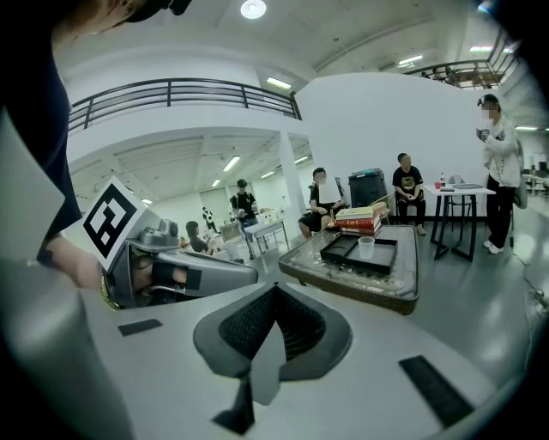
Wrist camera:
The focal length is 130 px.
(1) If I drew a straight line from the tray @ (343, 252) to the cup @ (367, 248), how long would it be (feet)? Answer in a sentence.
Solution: In the real scene, the tray @ (343, 252) and the cup @ (367, 248) are separated by 0.4 feet, point to point.
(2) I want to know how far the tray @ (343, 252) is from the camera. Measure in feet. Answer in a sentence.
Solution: The estimated depth of the tray @ (343, 252) from the camera is 1.8 feet.
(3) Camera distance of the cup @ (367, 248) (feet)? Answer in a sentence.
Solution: The camera's distance to the cup @ (367, 248) comes out to 1.5 feet.
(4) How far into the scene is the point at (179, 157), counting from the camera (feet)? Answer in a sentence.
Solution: The camera's distance to the point at (179, 157) comes out to 8.6 feet.
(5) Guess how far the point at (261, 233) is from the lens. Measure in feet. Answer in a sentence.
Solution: The point at (261, 233) sits 7.8 feet from the camera.
